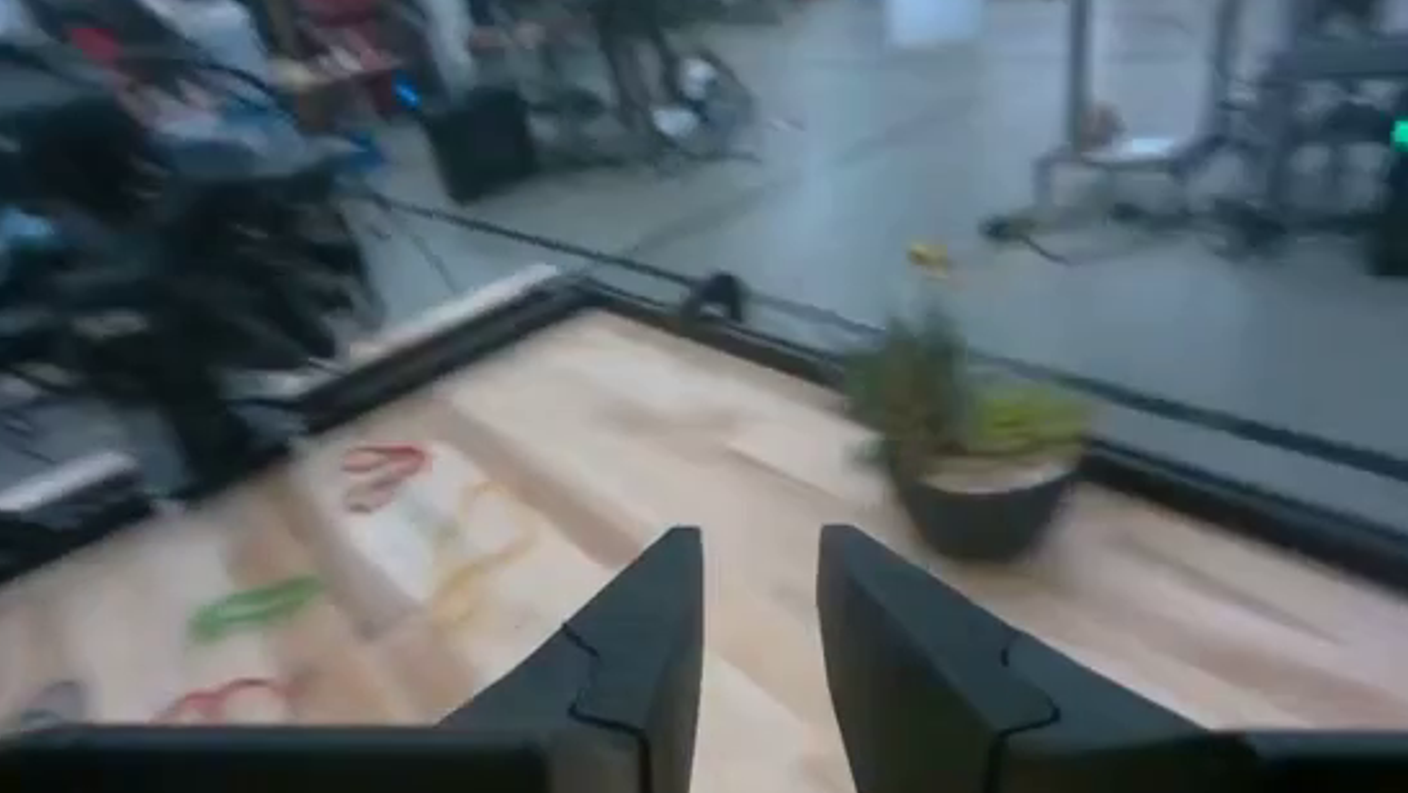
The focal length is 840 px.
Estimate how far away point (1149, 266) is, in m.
2.600
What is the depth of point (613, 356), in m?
0.746
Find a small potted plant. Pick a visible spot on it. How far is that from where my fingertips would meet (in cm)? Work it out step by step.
Where the fingertips would meet: pixel (765, 557), depth ≈ 10.9 cm
Small potted plant: pixel (979, 431), depth ≈ 40.5 cm
Forward = object depth − fingertip depth = 40.5 − 10.9 = 29.6 cm
Right of the fingertips ≈ 13.2 cm
Down from the fingertips ≈ -1.0 cm
Total distance = √(forward² + right² + down²) = √(29.6² + 13.2² + (-1.0)²) = 32.4 cm
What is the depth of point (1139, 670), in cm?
36.4
